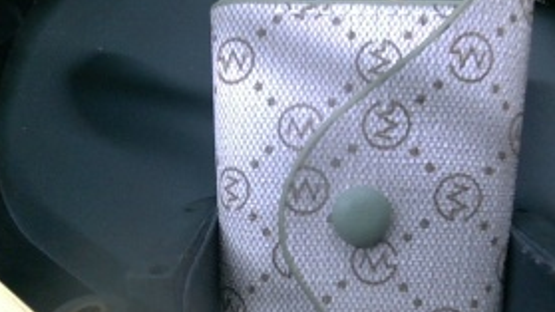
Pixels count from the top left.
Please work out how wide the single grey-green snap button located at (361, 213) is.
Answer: 1 centimetre
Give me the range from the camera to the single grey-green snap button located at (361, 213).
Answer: 7 centimetres
